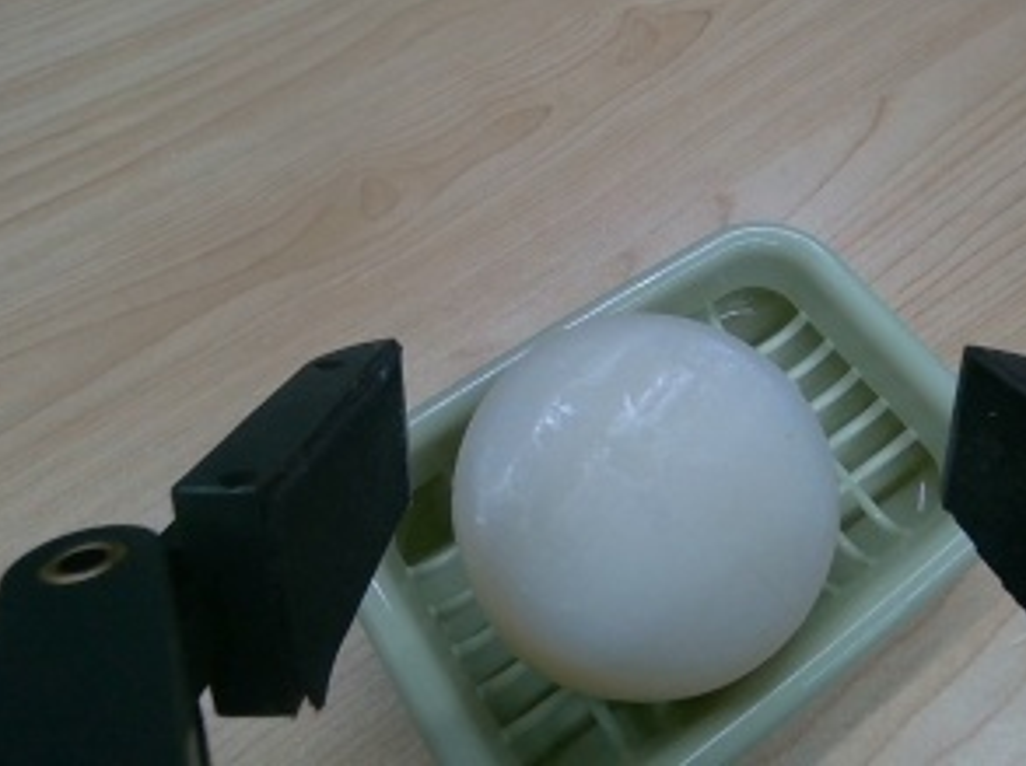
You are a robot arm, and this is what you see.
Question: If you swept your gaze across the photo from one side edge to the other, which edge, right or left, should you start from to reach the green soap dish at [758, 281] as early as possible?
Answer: right

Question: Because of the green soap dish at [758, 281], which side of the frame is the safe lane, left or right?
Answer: left

